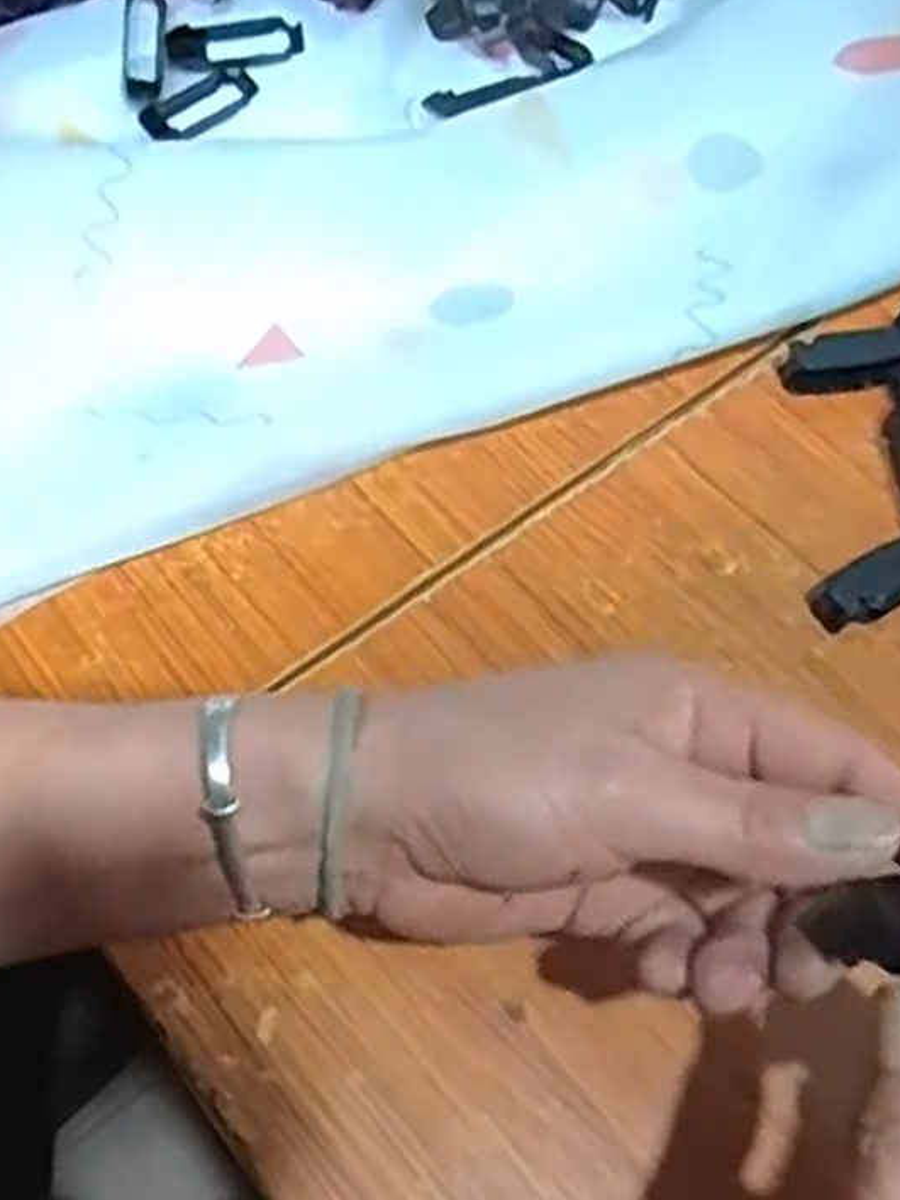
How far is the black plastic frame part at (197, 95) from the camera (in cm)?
51.7
